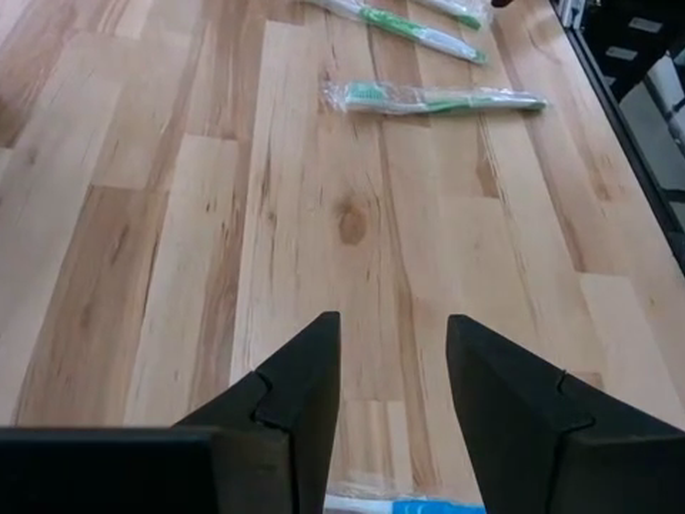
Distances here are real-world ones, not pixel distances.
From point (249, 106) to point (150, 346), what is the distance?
0.183 m

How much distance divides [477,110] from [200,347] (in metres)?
0.292

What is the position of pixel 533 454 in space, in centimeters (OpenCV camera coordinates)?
(2.7, 2.8, 6.5)

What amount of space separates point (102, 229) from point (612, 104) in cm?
45.2

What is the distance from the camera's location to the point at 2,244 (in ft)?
0.762

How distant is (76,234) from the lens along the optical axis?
244 mm

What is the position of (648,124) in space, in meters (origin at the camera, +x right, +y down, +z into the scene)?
(1.431, -0.617, 2.117)

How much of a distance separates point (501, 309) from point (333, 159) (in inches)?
5.79

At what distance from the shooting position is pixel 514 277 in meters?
0.295

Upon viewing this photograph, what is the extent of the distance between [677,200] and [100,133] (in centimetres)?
216.6

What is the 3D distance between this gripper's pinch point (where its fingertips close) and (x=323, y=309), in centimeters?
14.6

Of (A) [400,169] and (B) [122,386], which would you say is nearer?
(B) [122,386]

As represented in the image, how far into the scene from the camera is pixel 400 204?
307mm

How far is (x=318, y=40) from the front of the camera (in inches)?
15.15

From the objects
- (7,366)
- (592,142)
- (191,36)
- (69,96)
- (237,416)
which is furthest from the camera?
(592,142)

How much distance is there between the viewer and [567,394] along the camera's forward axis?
6.6cm

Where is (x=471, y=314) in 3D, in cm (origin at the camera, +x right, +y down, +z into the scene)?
(7.7, 3.4, 27.2)

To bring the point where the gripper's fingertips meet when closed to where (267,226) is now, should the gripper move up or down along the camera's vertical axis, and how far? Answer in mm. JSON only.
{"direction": "up", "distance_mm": 38}

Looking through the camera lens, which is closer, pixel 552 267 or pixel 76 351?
pixel 76 351

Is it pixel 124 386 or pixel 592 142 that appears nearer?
pixel 124 386

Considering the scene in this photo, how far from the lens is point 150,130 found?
294mm

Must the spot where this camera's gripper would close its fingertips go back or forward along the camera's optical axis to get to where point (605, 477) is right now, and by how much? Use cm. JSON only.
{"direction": "back", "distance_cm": 6.0}

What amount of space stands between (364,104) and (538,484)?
0.315 meters

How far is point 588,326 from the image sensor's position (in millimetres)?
287

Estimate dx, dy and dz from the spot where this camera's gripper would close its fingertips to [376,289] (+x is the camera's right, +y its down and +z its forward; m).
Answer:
(0.007, -0.002, 0.158)

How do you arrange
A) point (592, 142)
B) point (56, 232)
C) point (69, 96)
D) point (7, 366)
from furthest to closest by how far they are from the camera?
point (592, 142) > point (69, 96) > point (56, 232) > point (7, 366)

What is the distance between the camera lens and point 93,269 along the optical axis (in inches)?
9.29
